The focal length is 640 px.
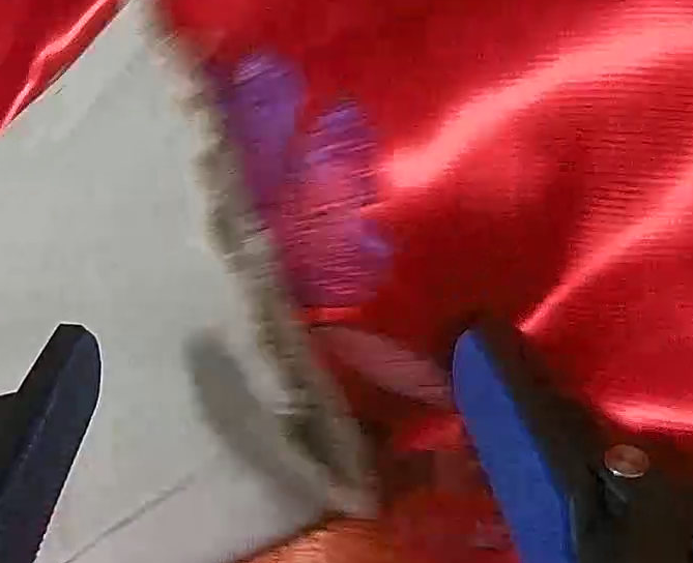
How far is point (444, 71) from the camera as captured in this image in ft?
0.32

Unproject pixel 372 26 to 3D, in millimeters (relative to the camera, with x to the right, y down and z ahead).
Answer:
(5, -44, 106)

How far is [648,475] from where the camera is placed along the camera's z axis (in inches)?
2.73

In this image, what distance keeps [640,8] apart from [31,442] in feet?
0.34

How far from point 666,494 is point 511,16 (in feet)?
0.24

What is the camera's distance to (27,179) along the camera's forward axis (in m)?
0.15

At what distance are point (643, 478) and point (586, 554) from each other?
0.038ft

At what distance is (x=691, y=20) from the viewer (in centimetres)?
7.7

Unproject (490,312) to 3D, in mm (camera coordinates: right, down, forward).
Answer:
(21, 5, 93)

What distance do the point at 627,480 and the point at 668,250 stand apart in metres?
0.03

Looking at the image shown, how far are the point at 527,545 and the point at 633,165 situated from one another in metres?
0.05

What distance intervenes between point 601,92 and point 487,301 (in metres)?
0.03

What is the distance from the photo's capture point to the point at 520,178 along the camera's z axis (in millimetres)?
89

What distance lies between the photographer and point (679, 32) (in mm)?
77

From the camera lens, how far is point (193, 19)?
13.2cm

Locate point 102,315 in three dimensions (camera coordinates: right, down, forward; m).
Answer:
(-0.052, 0.008, 0.131)

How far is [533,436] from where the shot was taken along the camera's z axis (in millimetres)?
76

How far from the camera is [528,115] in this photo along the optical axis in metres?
0.09
